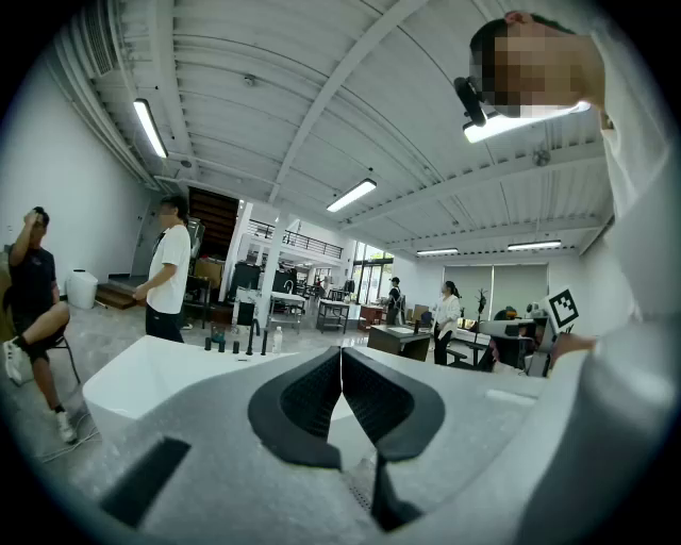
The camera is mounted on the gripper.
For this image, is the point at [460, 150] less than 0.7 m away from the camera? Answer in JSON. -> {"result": false}
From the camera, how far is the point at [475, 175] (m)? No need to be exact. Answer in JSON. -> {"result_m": 1.5}
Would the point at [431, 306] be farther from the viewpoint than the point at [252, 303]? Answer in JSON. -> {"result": true}
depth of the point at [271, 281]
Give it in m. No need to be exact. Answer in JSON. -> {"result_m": 3.2}
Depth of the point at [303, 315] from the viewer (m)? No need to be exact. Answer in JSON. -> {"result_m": 3.9}
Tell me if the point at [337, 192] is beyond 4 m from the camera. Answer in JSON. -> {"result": false}
